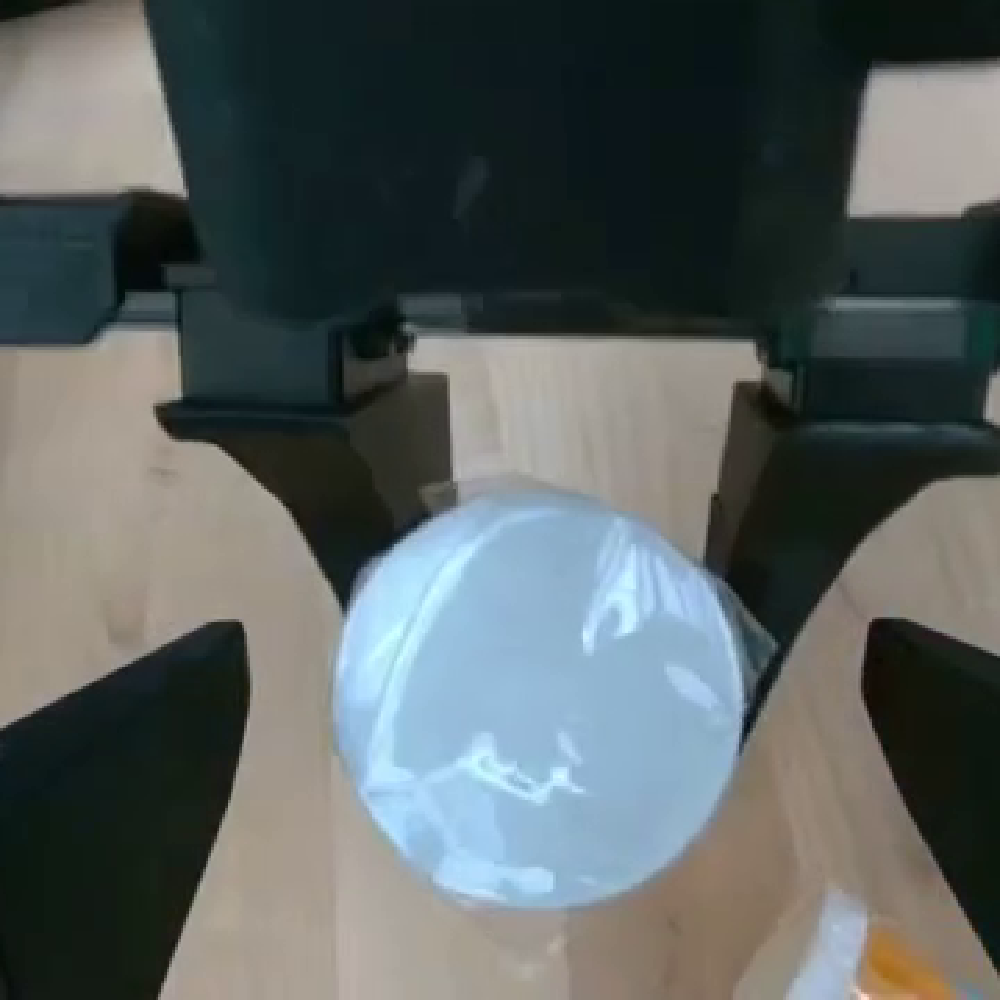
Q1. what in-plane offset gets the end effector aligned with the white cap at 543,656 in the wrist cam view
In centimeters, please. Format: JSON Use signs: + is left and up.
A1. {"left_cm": 0.3, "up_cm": 0.7}

